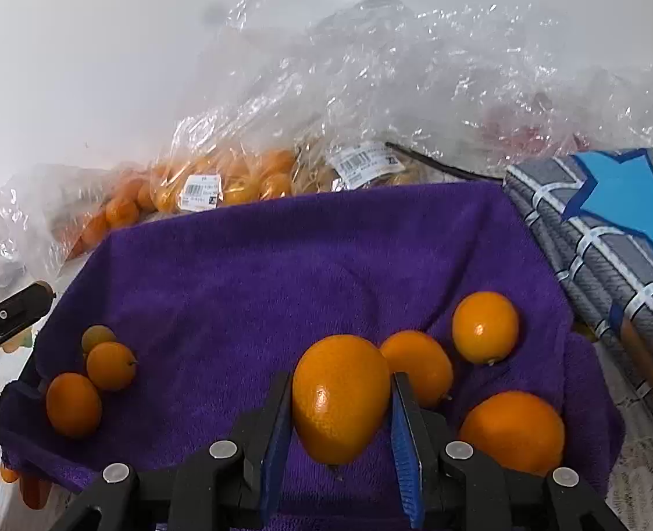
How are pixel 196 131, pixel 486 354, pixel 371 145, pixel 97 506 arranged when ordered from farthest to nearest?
pixel 196 131, pixel 371 145, pixel 486 354, pixel 97 506

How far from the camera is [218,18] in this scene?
0.31 meters

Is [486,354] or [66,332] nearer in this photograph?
[486,354]

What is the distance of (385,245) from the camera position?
0.23m

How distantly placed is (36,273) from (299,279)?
12.89 inches

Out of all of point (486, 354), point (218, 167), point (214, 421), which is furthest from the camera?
point (218, 167)

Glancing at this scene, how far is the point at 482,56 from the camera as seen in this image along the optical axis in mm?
282

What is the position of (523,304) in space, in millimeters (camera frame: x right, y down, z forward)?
(98, 18, 158)

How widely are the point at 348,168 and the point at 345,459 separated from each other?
22.8 cm

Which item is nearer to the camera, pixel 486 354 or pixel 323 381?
pixel 323 381

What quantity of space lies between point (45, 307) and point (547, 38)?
50.3 centimetres

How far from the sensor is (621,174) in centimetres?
18.9

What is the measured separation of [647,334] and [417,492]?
13.3 centimetres

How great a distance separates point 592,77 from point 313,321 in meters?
0.40

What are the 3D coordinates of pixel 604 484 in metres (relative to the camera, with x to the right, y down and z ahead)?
(0.094, 0.072, 0.076)

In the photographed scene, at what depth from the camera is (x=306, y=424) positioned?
0.10m

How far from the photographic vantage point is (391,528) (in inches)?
3.46

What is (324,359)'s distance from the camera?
0.343ft

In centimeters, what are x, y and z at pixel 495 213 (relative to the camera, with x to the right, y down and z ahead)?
(10.5, -3.4, 20.4)

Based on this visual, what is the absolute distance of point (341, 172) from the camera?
0.28 meters

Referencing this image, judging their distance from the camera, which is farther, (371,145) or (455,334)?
(371,145)

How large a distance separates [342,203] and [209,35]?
26.8cm

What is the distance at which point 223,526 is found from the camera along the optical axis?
0.183 feet
